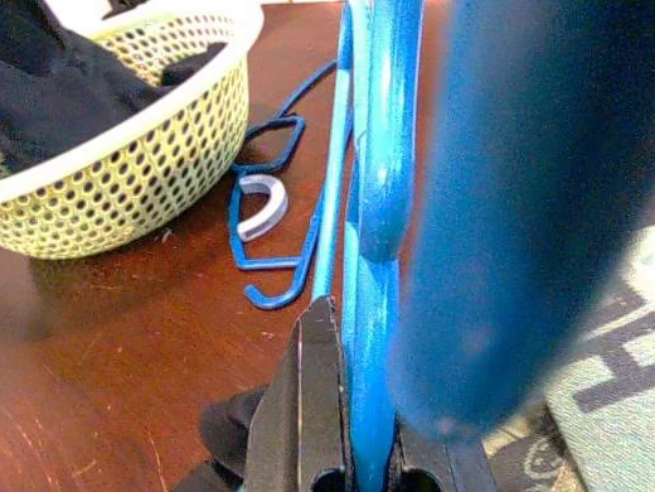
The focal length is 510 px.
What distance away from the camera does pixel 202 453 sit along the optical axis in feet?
0.678

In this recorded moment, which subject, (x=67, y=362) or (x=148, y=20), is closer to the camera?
(x=67, y=362)

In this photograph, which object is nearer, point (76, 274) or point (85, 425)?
point (85, 425)

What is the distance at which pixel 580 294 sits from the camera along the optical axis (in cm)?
6.6

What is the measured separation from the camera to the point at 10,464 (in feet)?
0.758

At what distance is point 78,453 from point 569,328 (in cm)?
22.8

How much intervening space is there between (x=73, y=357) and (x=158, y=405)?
8.0 centimetres

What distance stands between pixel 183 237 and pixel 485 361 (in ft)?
0.995

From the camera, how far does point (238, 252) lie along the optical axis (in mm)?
311

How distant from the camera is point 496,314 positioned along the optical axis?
0.065 metres

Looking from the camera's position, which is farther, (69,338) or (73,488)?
(69,338)

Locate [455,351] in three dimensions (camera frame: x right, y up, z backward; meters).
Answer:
(0.017, -0.014, -0.068)

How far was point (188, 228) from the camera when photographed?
35.2 cm

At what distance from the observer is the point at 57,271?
0.360m

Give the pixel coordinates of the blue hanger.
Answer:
(387,139)

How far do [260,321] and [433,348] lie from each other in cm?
19.9

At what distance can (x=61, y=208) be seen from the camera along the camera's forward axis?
293 mm

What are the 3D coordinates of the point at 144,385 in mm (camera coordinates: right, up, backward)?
(-90, -68, -247)
